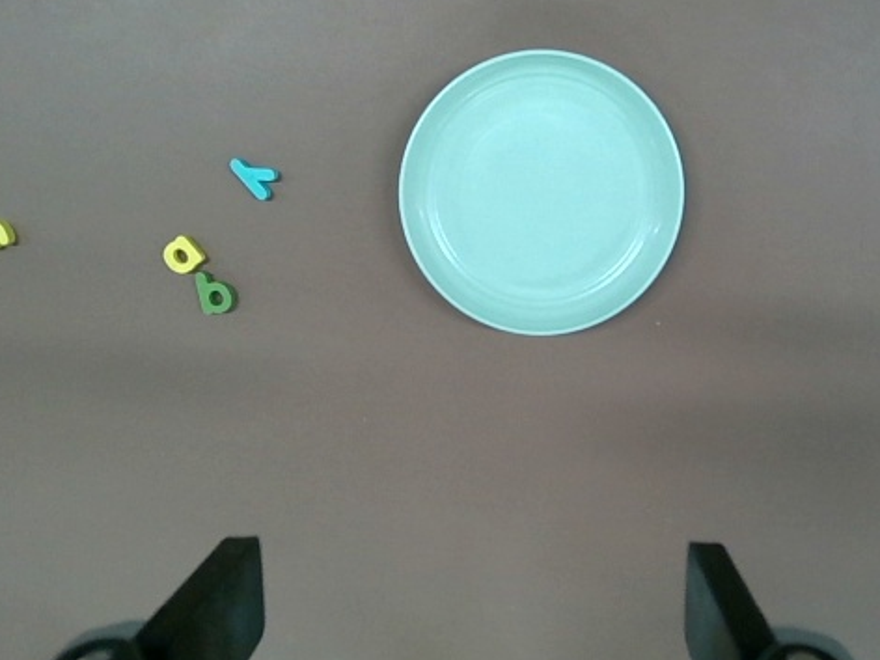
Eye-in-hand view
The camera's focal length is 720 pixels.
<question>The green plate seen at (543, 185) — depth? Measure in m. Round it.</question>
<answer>0.52 metres</answer>
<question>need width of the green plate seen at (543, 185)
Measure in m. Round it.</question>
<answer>0.20 metres</answer>
